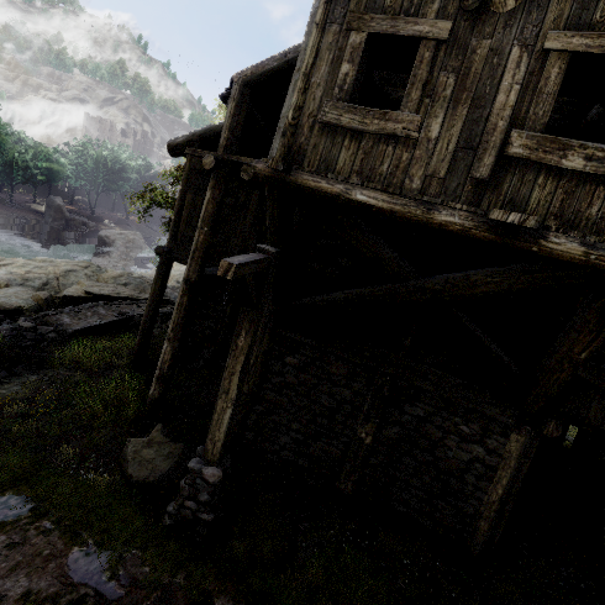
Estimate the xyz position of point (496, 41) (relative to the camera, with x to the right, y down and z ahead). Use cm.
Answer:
(230, -313, 469)

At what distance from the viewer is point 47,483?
6658 millimetres

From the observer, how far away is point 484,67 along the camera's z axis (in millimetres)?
4760

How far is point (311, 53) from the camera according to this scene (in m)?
5.27

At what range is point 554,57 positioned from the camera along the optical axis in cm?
452

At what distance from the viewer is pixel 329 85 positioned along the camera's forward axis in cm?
531

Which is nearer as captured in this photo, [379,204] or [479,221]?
[479,221]

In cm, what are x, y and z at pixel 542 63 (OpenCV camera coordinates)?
(276, -278, 459)

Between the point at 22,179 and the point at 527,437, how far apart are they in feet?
191

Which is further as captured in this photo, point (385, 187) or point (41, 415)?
point (41, 415)

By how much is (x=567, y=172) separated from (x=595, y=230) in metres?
0.73

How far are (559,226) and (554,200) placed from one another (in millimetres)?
305

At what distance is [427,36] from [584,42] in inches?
65.3

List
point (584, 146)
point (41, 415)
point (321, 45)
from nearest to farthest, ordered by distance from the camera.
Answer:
1. point (584, 146)
2. point (321, 45)
3. point (41, 415)

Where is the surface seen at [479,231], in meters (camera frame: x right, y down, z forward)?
(2.11, -0.88, 4.86)

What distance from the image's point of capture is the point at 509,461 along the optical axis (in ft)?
23.6

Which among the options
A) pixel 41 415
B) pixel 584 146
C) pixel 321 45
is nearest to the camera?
pixel 584 146

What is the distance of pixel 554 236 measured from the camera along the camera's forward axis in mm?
4655

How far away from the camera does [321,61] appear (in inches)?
208

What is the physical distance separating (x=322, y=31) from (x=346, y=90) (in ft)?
3.00

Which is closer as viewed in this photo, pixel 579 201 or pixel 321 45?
pixel 579 201

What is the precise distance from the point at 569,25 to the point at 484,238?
8.28 ft

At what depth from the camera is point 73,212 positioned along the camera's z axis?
54.2m
